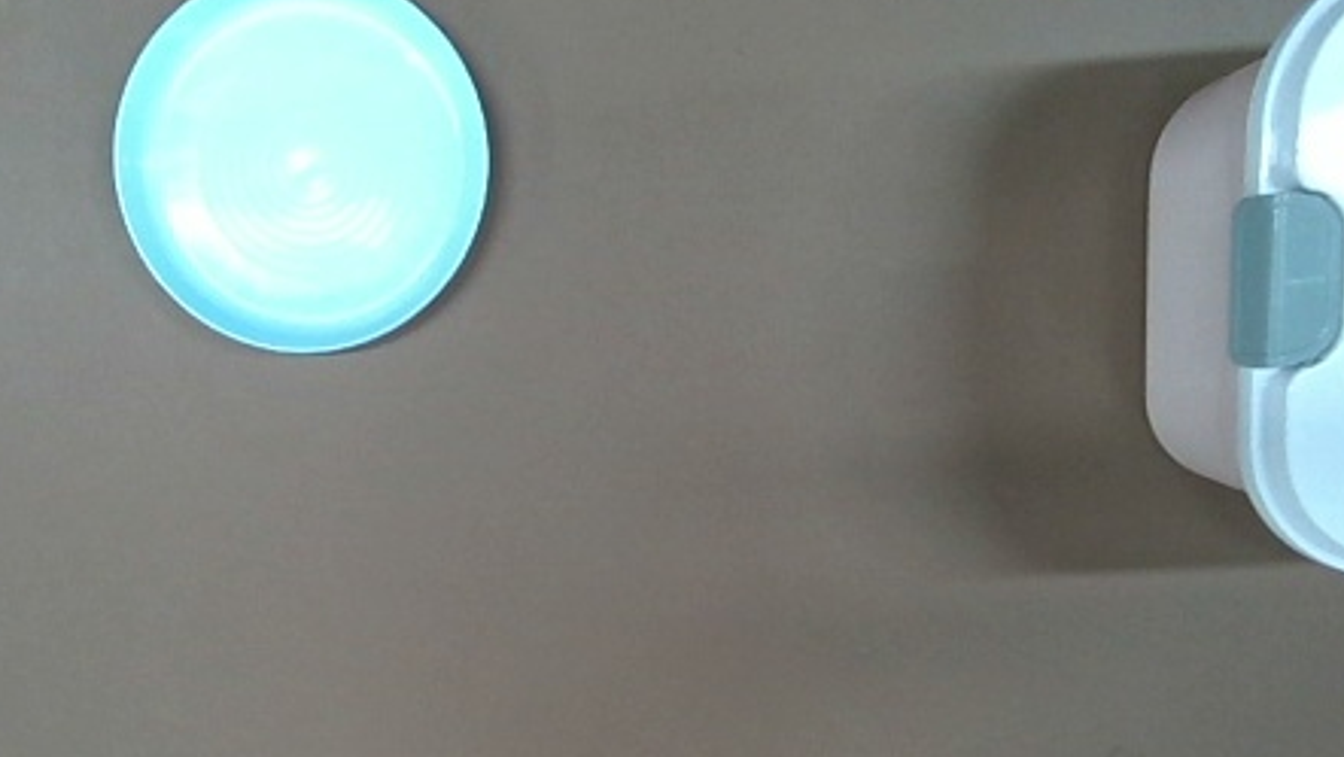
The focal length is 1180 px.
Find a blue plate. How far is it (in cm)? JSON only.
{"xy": [302, 126], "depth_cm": 58.5}
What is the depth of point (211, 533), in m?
0.62
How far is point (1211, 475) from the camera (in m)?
0.57
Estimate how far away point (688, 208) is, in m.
0.59
